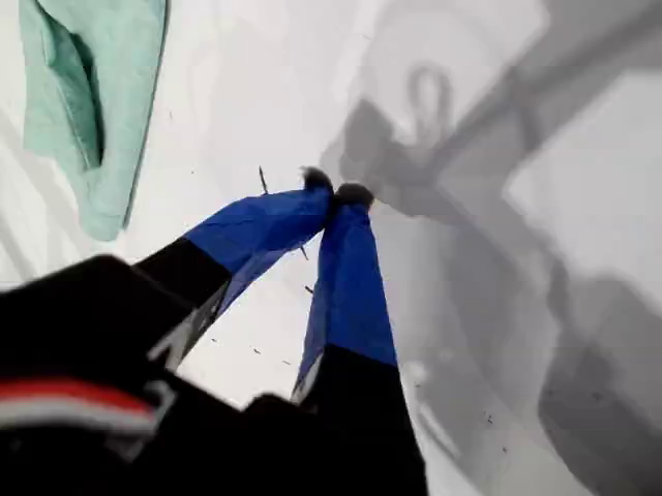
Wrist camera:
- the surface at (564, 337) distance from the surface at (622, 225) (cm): 3.6
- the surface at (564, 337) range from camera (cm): 14.3
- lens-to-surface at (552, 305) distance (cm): 14.2
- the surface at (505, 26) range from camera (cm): 12.8
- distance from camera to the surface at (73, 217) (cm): 38.5
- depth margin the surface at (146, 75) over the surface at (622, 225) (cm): 11.4
